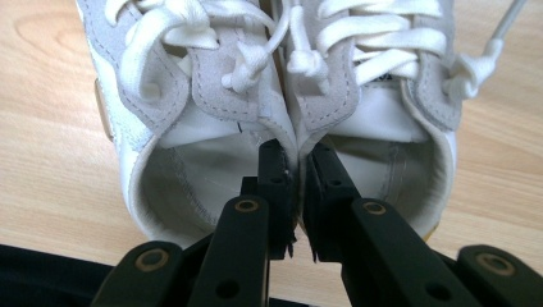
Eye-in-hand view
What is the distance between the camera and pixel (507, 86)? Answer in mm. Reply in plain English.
In camera coordinates, pixel (507, 86) has a depth of 152 millimetres.

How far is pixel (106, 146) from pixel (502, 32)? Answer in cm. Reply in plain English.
The estimated distance from pixel (502, 32) to pixel (106, 146) is 22 centimetres.

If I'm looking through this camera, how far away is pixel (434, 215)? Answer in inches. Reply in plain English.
The distance from the camera to pixel (434, 215) is 4 inches.

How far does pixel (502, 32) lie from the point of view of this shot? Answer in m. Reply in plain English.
Pixel (502, 32) is at a depth of 0.14 metres.

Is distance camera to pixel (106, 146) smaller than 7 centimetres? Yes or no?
no

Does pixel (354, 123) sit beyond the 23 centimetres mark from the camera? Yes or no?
no

